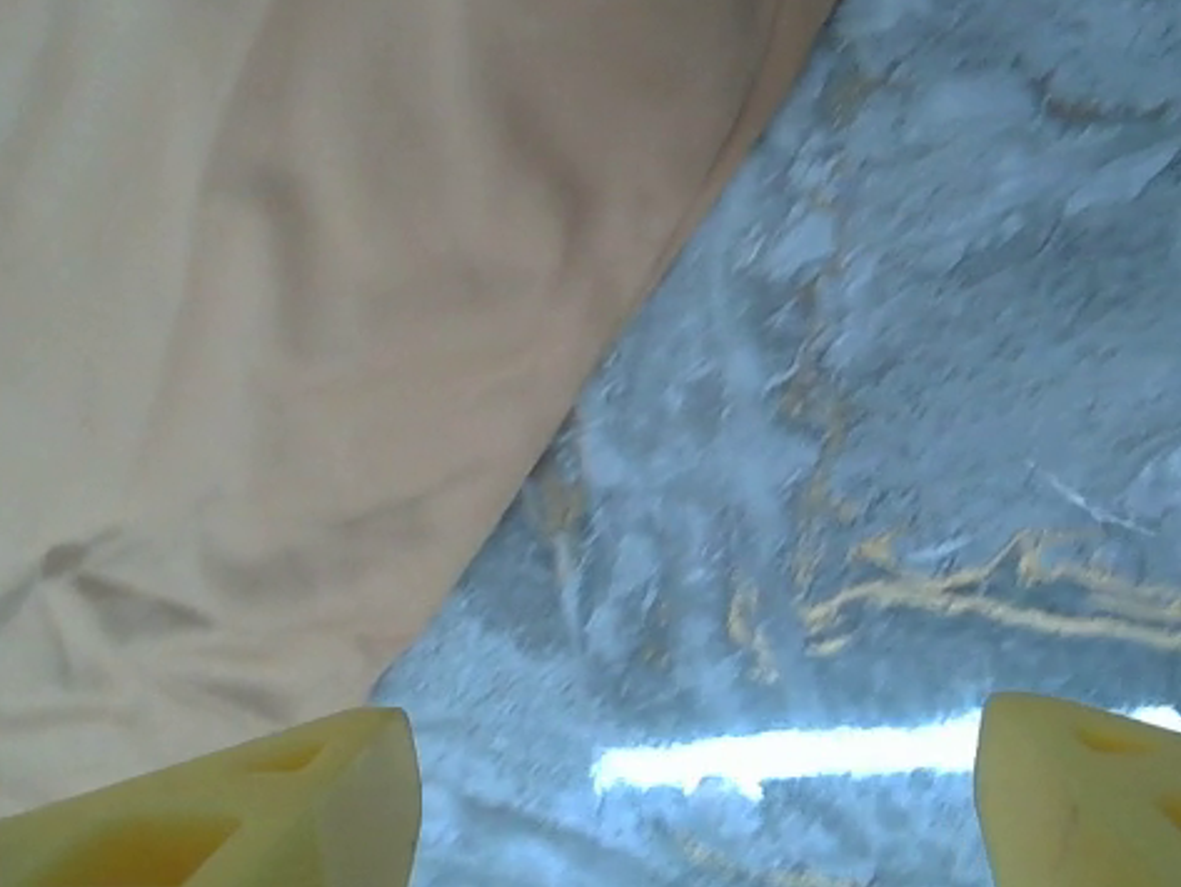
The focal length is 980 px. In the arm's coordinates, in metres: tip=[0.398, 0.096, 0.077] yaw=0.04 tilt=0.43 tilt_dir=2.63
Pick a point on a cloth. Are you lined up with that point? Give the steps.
Cloth: at (313, 101)
Where the gripper would land: (840, 525)
Error right in the picture ≈ -0.090 m
Error up in the picture ≈ 0.067 m
Picture right, in the arm's axes = (cos(yaw), sin(yaw)) = (cos(0.04), sin(0.04)) = (0.999, 0.040)
Picture up, in the arm's axes = (-sin(yaw), cos(yaw)) = (-0.040, 0.999)
Move = error right * picture right + error up * picture up = -0.090 * (0.999, 0.040) + 0.067 * (-0.040, 0.999) = (-0.093, 0.063) m
New position = tip + move = (0.398, 0.096) + (-0.093, 0.063) = (0.305, 0.159) m
Length of the move = sqrt((-0.093)^2 + 0.063^2) = 0.112 m
Lined up (within 0.02 m)? 0.112 >= 0.02, so no
